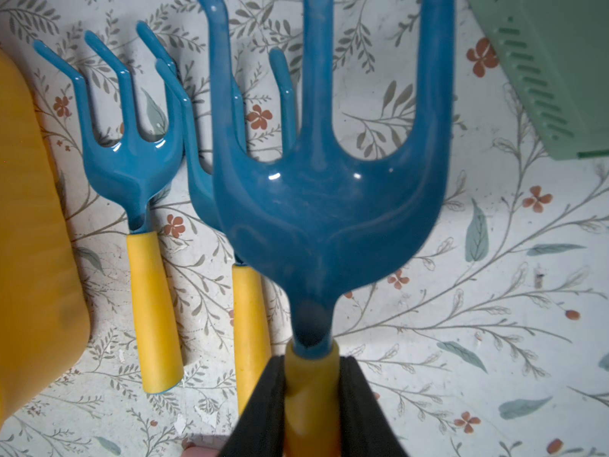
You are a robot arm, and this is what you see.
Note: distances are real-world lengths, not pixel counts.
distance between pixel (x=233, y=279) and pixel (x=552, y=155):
0.197 meters
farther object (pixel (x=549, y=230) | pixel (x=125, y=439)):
Pixel (x=125, y=439)
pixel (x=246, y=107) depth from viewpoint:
0.162 meters
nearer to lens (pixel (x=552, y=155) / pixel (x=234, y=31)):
Pixel (x=552, y=155)
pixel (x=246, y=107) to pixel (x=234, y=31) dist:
0.042 meters
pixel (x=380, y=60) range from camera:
0.145 meters
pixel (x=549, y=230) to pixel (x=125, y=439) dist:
0.347 meters
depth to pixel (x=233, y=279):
0.166 meters
